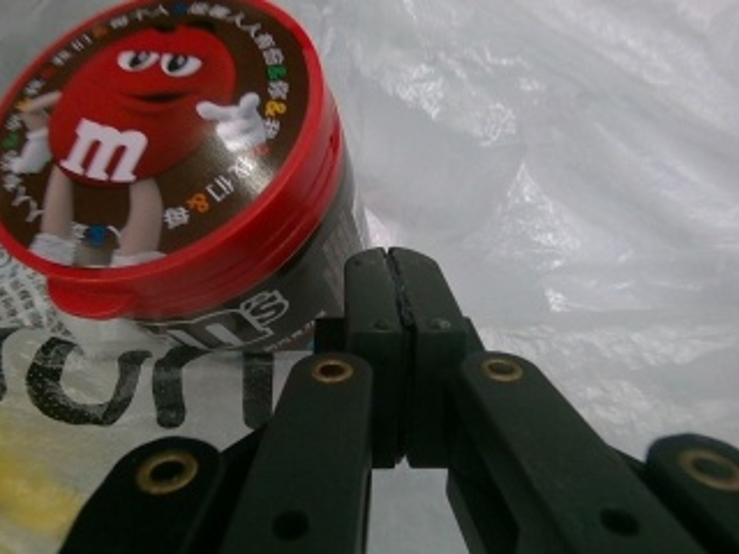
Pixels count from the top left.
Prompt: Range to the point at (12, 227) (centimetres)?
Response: 8.0

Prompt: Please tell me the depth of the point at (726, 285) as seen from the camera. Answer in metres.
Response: 0.138

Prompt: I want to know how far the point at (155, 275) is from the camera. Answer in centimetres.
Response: 7.5

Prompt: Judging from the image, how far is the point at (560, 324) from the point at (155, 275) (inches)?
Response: 4.2

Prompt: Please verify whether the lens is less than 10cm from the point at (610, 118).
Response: No.

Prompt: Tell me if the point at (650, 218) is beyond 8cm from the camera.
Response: Yes.

